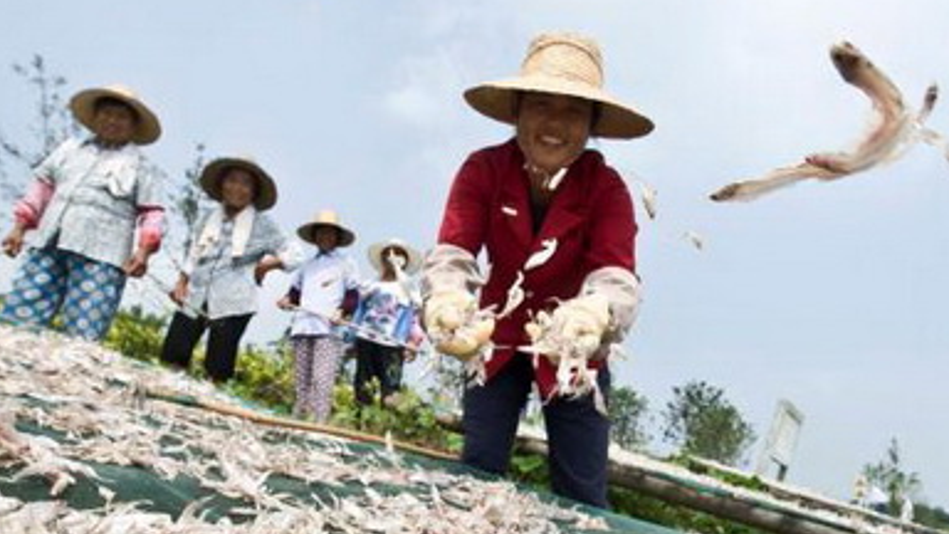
Operator: Figure out the length of the wide-brimmed straw hat at (559, 80). [metres]
Robot: 0.41 meters.
Operator: Exceeds 0.3 meters in width: the dark trousers at (559, 426)?
Robot: Yep.
Operator: In the real world, how wide is the woman wearing white hat at (542, 265) (metres)?
Robot: 0.49 meters.
